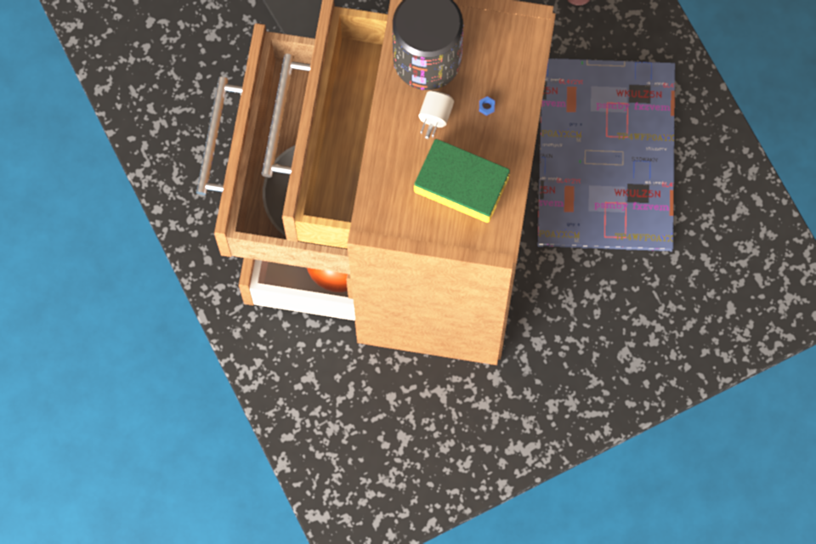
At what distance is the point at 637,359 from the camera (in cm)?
284.7

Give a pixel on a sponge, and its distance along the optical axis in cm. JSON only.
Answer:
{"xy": [461, 180], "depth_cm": 239.7}

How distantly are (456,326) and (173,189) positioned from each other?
452 mm

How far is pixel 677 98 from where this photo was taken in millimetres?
2936

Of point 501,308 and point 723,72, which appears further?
point 723,72

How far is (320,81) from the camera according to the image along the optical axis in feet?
8.160

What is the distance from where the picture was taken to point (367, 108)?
2561mm

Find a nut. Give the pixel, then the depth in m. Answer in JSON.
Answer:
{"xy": [489, 101], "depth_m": 2.442}

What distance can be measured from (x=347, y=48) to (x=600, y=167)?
1.529ft

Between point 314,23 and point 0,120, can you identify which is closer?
point 314,23

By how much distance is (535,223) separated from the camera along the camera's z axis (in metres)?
2.893

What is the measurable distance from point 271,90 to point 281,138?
0.062m

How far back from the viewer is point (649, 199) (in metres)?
2.891

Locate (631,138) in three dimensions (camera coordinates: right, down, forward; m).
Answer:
(0.287, -0.170, 2.911)

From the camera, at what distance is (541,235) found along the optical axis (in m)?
2.879

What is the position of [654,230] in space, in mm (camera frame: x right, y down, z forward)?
(312, -52, 2880)

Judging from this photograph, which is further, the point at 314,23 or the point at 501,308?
the point at 314,23

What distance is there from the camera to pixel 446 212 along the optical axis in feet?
7.927

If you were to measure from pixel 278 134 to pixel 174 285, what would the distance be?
1145 millimetres
